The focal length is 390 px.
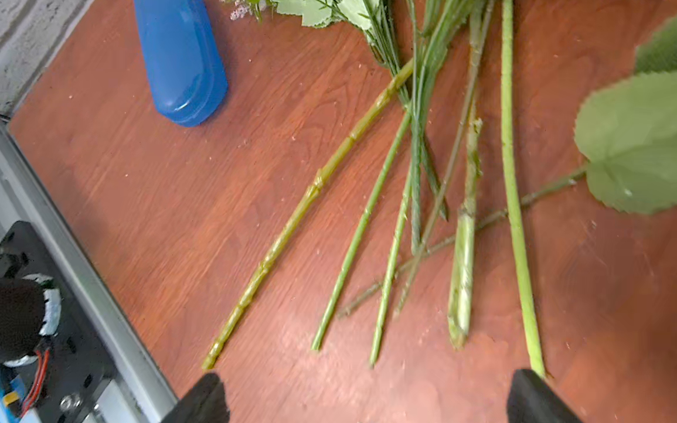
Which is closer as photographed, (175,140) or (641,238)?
(641,238)

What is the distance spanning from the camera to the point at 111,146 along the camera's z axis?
15.80 inches

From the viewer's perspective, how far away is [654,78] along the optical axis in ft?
0.557

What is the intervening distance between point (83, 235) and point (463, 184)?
1.149 feet

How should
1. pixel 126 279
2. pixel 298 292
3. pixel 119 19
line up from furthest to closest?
1. pixel 119 19
2. pixel 126 279
3. pixel 298 292

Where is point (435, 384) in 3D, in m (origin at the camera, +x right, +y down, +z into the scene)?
(0.057, 0.093, 0.239)

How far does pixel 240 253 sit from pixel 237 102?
0.123m

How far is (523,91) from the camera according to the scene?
243 millimetres

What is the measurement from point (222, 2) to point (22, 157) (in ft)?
0.958

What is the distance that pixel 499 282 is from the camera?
0.232 meters

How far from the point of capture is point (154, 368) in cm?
33.4

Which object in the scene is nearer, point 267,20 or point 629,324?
point 629,324

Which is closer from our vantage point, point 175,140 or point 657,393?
point 657,393

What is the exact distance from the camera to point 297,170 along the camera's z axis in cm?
30.6

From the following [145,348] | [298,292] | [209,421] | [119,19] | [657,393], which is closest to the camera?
[209,421]

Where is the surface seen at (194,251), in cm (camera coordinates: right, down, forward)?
(-11.4, 2.8, 33.3)

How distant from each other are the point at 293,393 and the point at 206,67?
24.2cm

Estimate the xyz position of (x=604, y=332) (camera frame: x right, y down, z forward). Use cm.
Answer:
(14.1, 5.9, 20.6)

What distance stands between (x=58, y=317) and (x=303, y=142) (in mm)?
256

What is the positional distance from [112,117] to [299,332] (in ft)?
0.955

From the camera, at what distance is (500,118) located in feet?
0.808

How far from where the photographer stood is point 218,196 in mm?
333

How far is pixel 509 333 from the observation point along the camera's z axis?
226 mm
